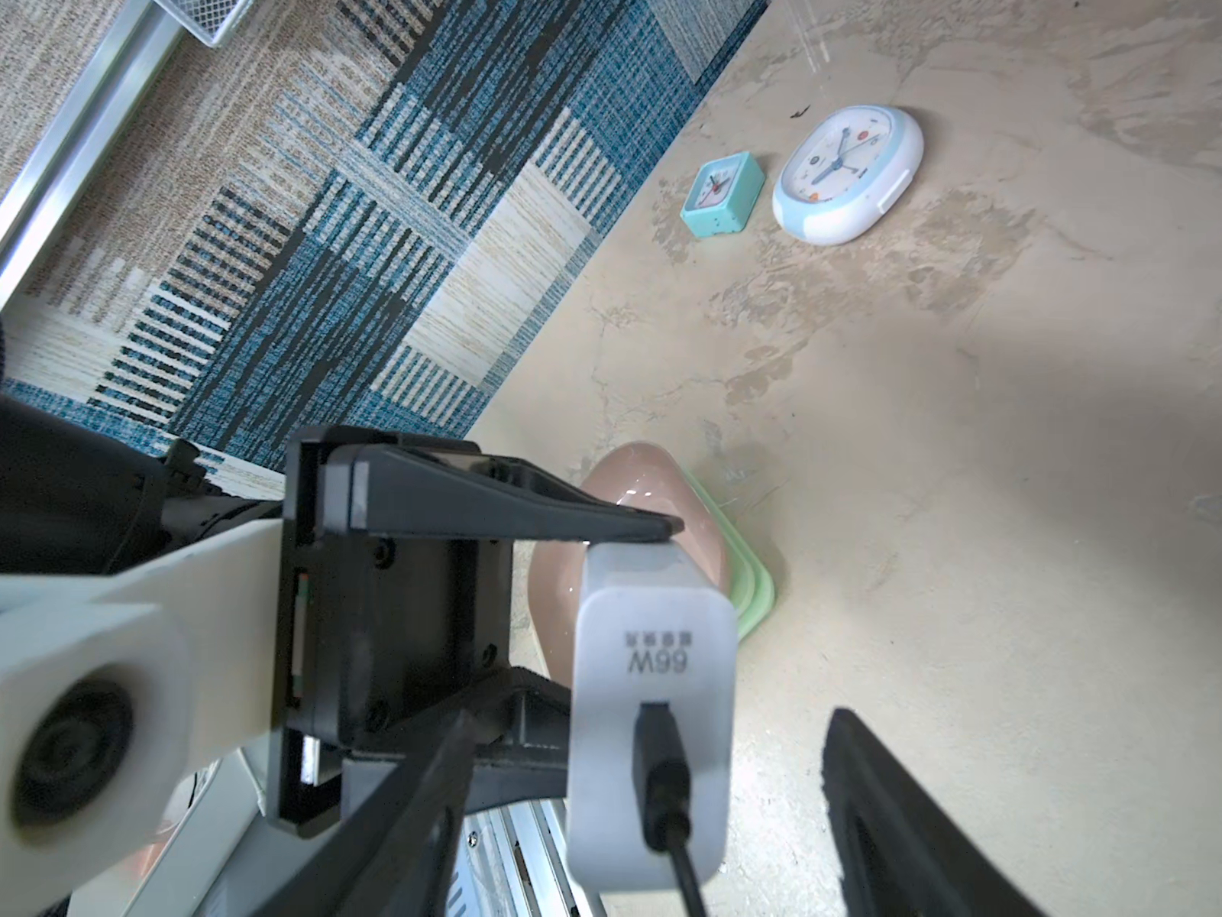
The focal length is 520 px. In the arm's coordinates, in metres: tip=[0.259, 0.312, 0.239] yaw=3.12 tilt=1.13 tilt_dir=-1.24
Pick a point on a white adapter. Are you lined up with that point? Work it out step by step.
White adapter: at (654, 635)
Where the gripper would land if lowered vertically: (651, 747)
Offset right in the picture ≈ 0.011 m
Offset up in the picture ≈ 0.014 m
Picture right, in the arm's axes = (cos(yaw), sin(yaw)) = (cos(3.12), sin(3.12)) = (-1.000, 0.022)
Picture up, in the arm's axes = (-sin(yaw), cos(yaw)) = (-0.022, -1.000)
Move = offset right · picture right + offset up · picture up = 0.011 · (-1.000, 0.022) + 0.014 · (-0.022, -1.000) = (-0.011, -0.014) m
Target = tip + move = (0.259, 0.312) + (-0.011, -0.014) = (0.248, 0.298) m
Distance to move = √((-0.011)² + (-0.014)²) = 0.018 m
Lined up (within 0.02 m)? 0.018 < 0.02, so yes
